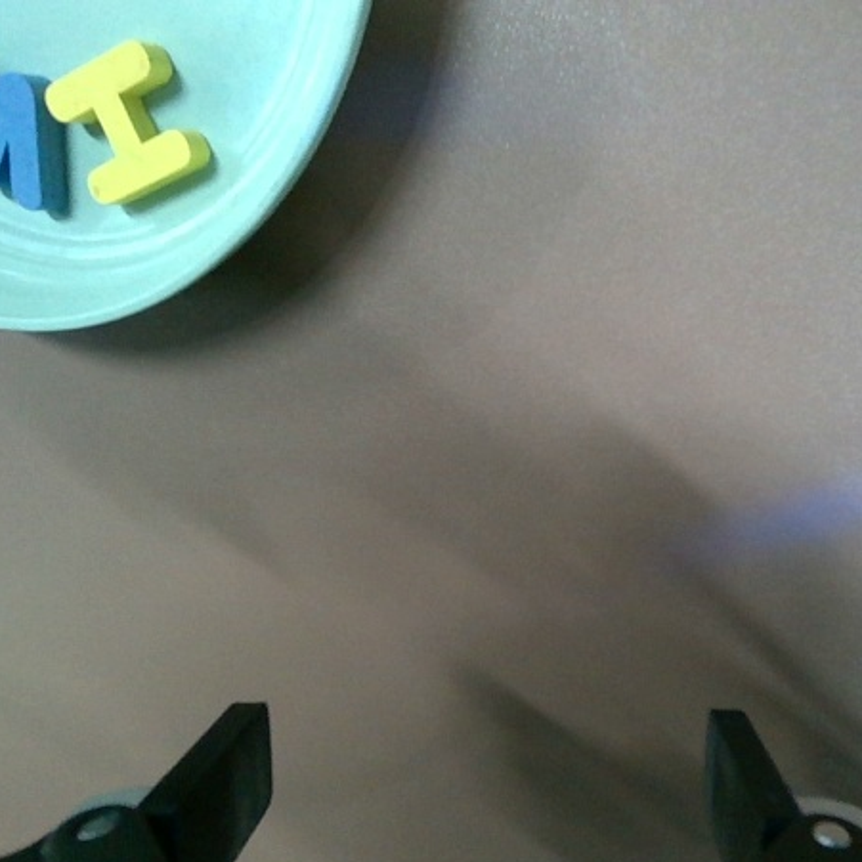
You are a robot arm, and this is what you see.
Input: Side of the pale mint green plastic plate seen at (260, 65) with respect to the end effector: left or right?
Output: left
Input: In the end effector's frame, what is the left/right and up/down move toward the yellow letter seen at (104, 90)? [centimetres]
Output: 9.2 centimetres to the left; 15.0 centimetres up
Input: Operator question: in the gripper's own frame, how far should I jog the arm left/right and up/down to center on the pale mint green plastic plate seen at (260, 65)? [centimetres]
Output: 5.4 centimetres to the left; 15.5 centimetres up
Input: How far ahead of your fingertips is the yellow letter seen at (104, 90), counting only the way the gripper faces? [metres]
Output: 0.022 metres
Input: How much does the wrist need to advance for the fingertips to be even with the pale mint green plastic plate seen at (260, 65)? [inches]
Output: 0.8 inches
